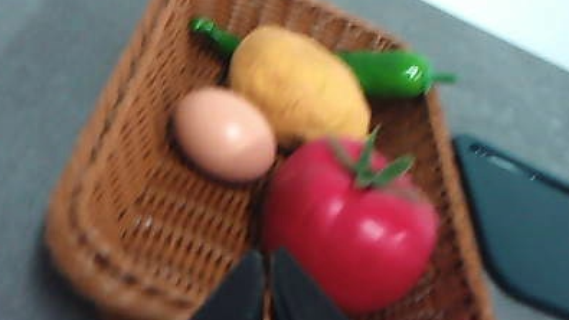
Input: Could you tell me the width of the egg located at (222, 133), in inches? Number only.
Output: 2.3
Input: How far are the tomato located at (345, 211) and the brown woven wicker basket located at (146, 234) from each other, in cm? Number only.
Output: 9.5
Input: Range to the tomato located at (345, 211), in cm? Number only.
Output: 28.4
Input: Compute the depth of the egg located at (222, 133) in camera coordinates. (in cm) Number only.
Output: 33.3
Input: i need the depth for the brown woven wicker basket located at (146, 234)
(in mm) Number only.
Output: 307
